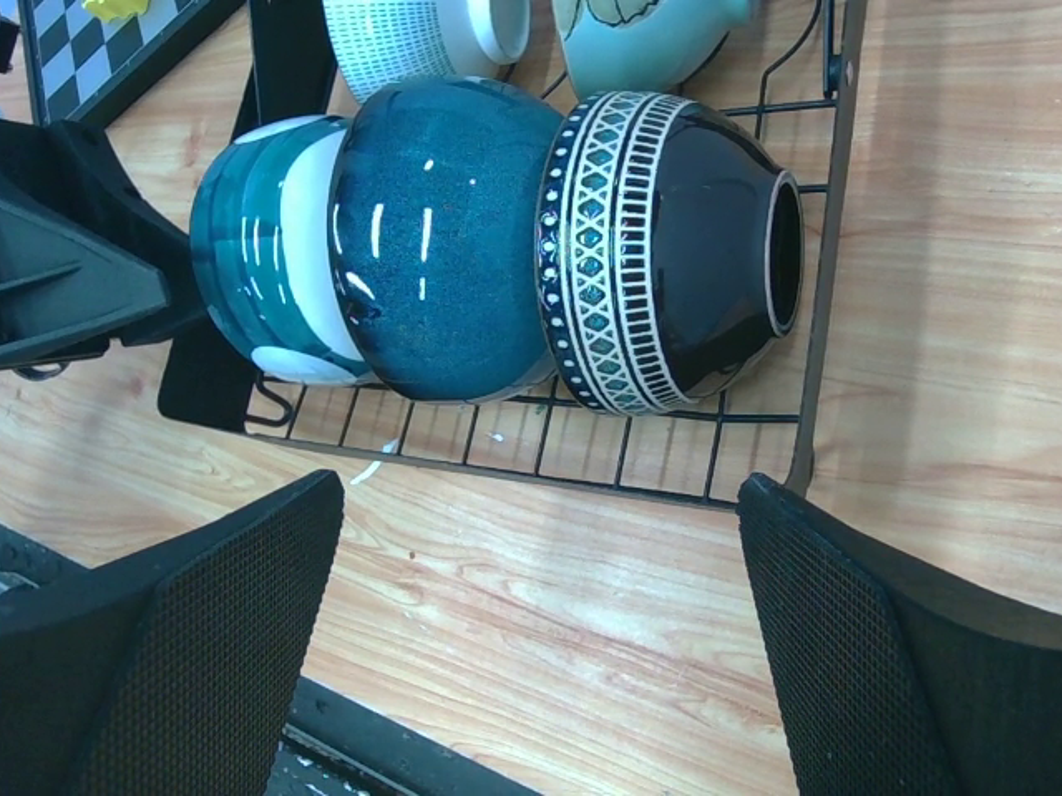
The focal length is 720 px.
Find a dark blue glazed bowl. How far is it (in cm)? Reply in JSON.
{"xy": [438, 173], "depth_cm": 21.1}
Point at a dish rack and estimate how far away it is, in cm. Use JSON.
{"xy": [677, 456], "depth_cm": 29.5}
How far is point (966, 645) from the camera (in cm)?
6.5
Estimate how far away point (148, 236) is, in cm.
29.0
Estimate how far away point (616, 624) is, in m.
0.292
